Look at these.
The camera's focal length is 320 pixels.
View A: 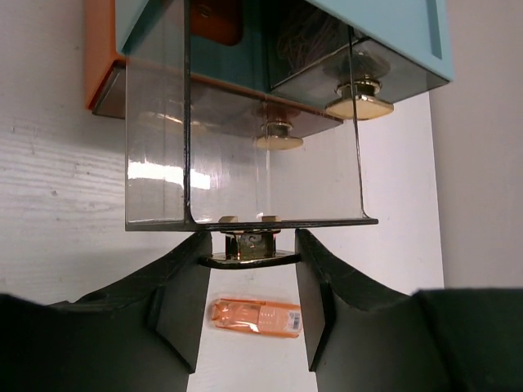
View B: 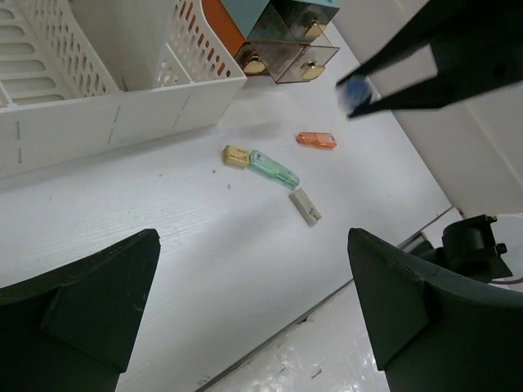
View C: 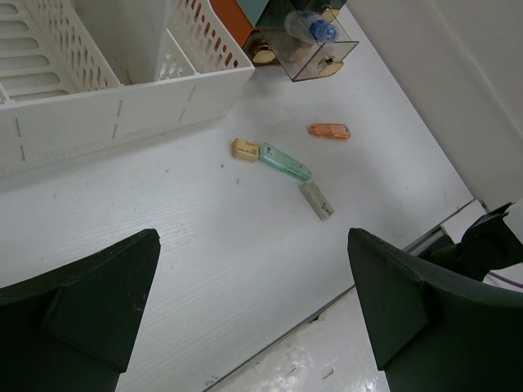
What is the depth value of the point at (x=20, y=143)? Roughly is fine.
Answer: 0.25 m
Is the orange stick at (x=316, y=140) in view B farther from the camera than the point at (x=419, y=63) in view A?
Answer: Yes
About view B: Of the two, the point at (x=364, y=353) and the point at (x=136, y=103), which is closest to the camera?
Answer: The point at (x=136, y=103)
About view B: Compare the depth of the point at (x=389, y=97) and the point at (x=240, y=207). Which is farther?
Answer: The point at (x=240, y=207)
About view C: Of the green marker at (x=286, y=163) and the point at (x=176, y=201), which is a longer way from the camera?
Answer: The green marker at (x=286, y=163)
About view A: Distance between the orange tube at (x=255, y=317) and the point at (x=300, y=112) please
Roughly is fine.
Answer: 0.15 m
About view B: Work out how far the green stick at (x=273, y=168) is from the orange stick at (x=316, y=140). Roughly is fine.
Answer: 0.13 m
